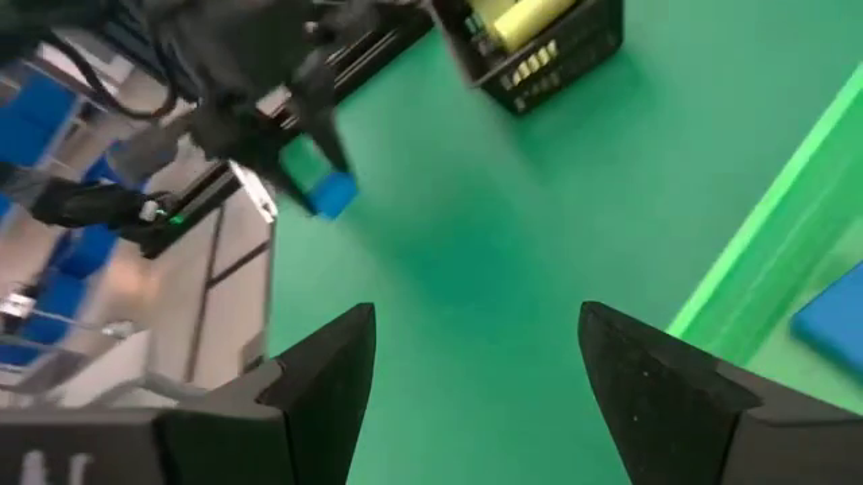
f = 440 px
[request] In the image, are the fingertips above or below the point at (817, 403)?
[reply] above
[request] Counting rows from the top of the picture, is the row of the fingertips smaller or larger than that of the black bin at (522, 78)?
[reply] larger
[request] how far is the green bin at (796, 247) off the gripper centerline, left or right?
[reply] 11.9 cm right
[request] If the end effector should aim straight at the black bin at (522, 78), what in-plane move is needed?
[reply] 4.6 cm right / 5.7 cm up
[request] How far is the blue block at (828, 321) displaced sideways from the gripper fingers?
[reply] 13.1 cm right
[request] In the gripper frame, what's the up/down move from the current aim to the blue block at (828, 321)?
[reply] 2.4 cm down
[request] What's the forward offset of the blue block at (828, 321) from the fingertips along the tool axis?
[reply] 4.0 cm
